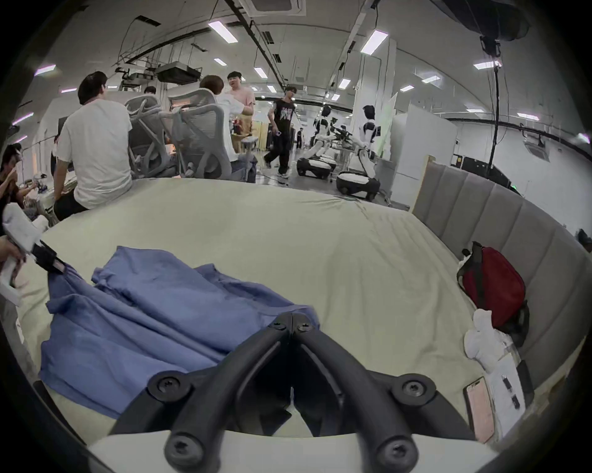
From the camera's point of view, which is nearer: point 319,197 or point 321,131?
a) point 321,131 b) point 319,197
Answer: b) point 319,197
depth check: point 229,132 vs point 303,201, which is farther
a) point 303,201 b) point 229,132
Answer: b) point 229,132
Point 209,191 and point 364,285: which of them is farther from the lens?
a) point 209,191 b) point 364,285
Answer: a) point 209,191
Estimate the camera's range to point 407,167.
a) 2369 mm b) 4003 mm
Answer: a) 2369 mm
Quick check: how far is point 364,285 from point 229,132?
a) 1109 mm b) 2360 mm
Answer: a) 1109 mm
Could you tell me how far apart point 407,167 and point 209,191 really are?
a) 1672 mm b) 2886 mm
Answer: b) 2886 mm
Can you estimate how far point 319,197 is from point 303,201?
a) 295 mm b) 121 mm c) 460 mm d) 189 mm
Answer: b) 121 mm
